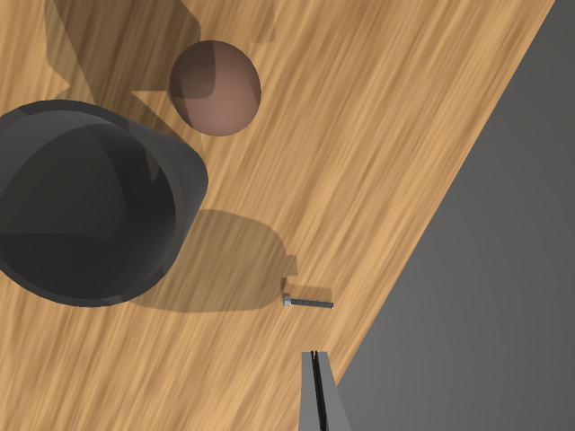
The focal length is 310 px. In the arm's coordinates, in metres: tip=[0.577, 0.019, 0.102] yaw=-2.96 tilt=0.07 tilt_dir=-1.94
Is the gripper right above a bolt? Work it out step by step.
Bolt: pixel (306, 303)
Going straight down, the gripper lands at: (300, 293)
Offset right in the picture: about 0.004 m
Offset up in the picture: about -0.005 m
Picture right, in the arm's axes = (cos(yaw), sin(yaw)) = (cos(-2.96), sin(-2.96)) = (-0.984, -0.181)
Picture up, in the arm's axes = (-sin(yaw), cos(yaw)) = (0.181, -0.984)
Move = offset right * picture right + offset up * picture up = 0.004 * (-0.984, -0.181) + (-0.005) * (0.181, -0.984) = (-0.005, 0.004) m
New position = tip + move = (0.577, 0.019) + (-0.005, 0.004) = (0.572, 0.023) m
Distance to move = sqrt((-0.005)^2 + 0.004^2) = 0.006 m
Lined up (within 0.02 m)? 0.006 < 0.02, so yes
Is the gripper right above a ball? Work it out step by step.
Ball: pixel (215, 88)
Going straight down, the gripper lands at: (300, 293)
Offset right in the picture: about -0.040 m
Offset up in the picture: about 0.117 m
Picture right, in the arm's axes = (cos(yaw), sin(yaw)) = (cos(-2.96), sin(-2.96)) = (-0.984, -0.181)
Picture up, in the arm's axes = (-sin(yaw), cos(yaw)) = (0.181, -0.984)
Move = offset right * picture right + offset up * picture up = -0.040 * (-0.984, -0.181) + 0.117 * (0.181, -0.984) = (0.061, -0.108) m
New position = tip + move = (0.577, 0.019) + (0.061, -0.108) = (0.638, -0.089) m
Distance to move = sqrt(0.061^2 + (-0.108)^2) = 0.124 m
Lined up (within 0.02 m)? 0.124 >= 0.02, so no
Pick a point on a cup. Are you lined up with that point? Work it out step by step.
Cup: pixel (92, 202)
Going straight down, the gripper lands at: (300, 293)
Offset right in the picture: about -0.100 m
Offset up in the picture: about 0.069 m
Picture right, in the arm's axes = (cos(yaw), sin(yaw)) = (cos(-2.96), sin(-2.96)) = (-0.984, -0.181)
Picture up, in the arm's axes = (-sin(yaw), cos(yaw)) = (0.181, -0.984)
Move = offset right * picture right + offset up * picture up = -0.100 * (-0.984, -0.181) + 0.069 * (0.181, -0.984) = (0.111, -0.050) m
New position = tip + move = (0.577, 0.019) + (0.111, -0.050) = (0.688, -0.031) m
Distance to move = sqrt(0.111^2 + (-0.050)^2) = 0.122 m
Lined up (within 0.02 m)? 0.122 >= 0.02, so no
